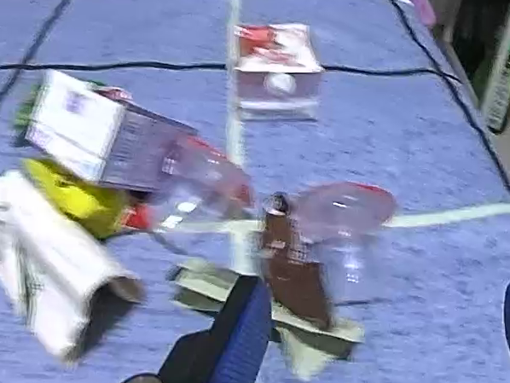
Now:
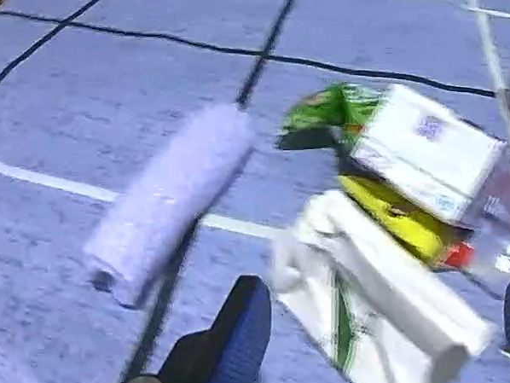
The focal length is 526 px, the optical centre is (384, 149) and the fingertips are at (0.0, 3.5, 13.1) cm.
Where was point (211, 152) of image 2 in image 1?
out of view
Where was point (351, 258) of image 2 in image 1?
[17, 226]
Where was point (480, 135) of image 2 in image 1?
[108, 101]
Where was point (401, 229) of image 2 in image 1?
[64, 197]
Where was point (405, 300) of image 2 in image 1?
[45, 256]
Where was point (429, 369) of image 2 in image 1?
[74, 316]
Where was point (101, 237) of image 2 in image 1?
out of view
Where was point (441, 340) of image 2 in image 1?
[74, 289]
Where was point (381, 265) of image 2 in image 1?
[33, 229]
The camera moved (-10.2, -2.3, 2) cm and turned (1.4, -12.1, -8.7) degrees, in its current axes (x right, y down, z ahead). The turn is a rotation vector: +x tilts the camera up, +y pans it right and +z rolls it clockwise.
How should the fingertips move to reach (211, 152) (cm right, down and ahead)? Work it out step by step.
Match in image 1: out of view, so can't triangulate
Estimated depth ≈ 22.3 cm
Right of the camera ≈ -7.7 cm
Down from the camera ≈ 0.1 cm
Offset = (right, down, depth) - fingertips = (-7.7, 0.1, 22.3) - (0.0, 3.5, 13.1) = (-7.7, -3.4, 9.2) cm
If I closed now, would that point be between the fingertips? no
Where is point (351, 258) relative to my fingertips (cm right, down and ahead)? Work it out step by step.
Match in image 1: (17, 226)
Lens distortion: too large to triangulate
Estimated depth ≈ 18.0 cm
Right of the camera = (x - centre x) * depth / focal length = (351 - 384) * 18.0 / 526 = -1.1 cm
Down from the camera = (y - centre y) * depth / focal length = (258 - 149) * 18.0 / 526 = 3.7 cm
Offset = (right, down, depth) - fingertips = (-1.1, 3.7, 18.0) - (0.0, 3.5, 13.1) = (-1.1, 0.2, 4.9) cm
If I closed now, would that point be between the fingertips? no
